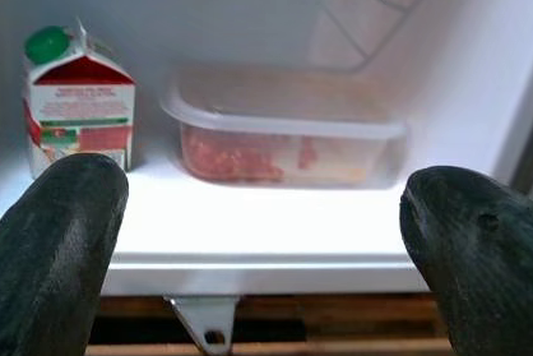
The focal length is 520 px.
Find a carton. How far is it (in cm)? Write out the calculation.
Location: (77, 103)
Edge pixels: (23, 100), (135, 94)
Span in pixels = √((135 − 23)² + (100 − 94)²) = 112 px
Physical span ≈ 7.2 cm
Distance from the camera = focal length × physical span ÷ span in pixels = 520 × 7.2 ÷ 112 = 33.4 cm
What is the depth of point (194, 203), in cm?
35.7
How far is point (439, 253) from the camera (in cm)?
8.6
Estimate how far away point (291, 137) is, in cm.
38.1
